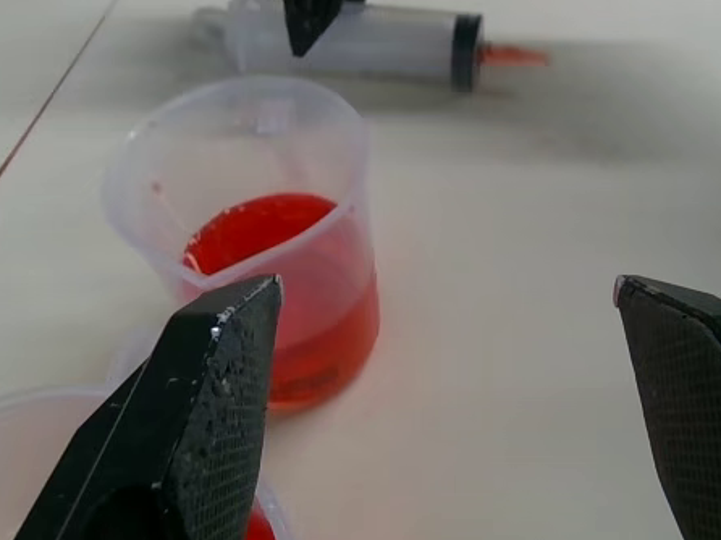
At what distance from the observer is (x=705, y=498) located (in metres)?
0.073

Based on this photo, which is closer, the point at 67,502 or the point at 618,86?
the point at 67,502

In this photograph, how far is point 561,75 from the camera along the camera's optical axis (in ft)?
1.081

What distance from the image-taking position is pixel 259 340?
91 mm

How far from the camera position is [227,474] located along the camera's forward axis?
2.89 inches

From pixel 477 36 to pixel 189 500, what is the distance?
29.5 centimetres

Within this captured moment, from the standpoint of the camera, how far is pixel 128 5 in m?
0.414

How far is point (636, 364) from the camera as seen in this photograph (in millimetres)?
96

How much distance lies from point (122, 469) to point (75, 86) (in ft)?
1.164

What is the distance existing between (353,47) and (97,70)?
0.155m

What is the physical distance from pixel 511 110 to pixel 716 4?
170mm

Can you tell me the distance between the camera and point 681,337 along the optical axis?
8.0cm

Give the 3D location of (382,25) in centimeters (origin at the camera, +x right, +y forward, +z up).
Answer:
(1.1, 32.0, 12.5)

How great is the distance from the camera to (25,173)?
321 mm

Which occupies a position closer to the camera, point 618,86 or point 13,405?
point 13,405

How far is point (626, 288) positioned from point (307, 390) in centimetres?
13.7

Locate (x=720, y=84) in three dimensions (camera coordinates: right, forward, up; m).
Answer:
(0.188, 0.320, 0.097)

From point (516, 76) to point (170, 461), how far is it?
311 millimetres

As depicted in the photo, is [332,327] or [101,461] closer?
[101,461]

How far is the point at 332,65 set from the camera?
33.1cm

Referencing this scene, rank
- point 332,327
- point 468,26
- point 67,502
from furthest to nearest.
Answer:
1. point 468,26
2. point 332,327
3. point 67,502

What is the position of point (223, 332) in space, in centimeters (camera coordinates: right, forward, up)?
(-1.6, 7.6, -0.7)

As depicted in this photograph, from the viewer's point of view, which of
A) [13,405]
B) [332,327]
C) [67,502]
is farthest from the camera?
[332,327]
